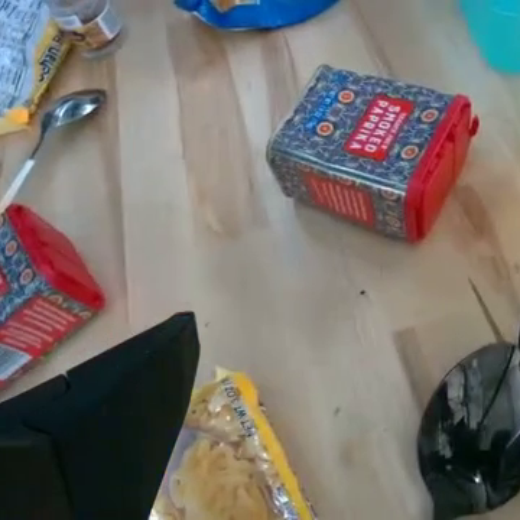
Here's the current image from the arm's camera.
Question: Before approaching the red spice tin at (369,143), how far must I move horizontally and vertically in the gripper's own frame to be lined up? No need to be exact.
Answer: The alignment correction needed for the red spice tin at (369,143) in the end effector's frame is 1 centimetre to the right and 3 centimetres up.

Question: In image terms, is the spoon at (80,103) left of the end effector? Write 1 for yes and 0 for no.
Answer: 1

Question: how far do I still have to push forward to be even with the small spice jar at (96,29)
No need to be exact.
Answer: I'd say 29 centimetres.

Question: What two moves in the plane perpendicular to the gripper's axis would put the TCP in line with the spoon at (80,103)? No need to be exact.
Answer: The sideways and vertical offset from the gripper's axis to the spoon at (80,103) is 19 centimetres to the left and 4 centimetres up.

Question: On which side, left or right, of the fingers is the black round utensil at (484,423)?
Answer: That's right.

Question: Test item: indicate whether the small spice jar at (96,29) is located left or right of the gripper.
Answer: The answer is left.

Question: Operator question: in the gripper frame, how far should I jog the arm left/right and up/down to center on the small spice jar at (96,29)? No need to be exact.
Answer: It's 18 centimetres to the left and 9 centimetres up.

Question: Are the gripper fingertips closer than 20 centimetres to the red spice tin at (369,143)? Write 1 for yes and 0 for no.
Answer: 1

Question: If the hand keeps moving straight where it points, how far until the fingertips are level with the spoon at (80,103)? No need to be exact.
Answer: Roughly 25 centimetres ahead of the tips.

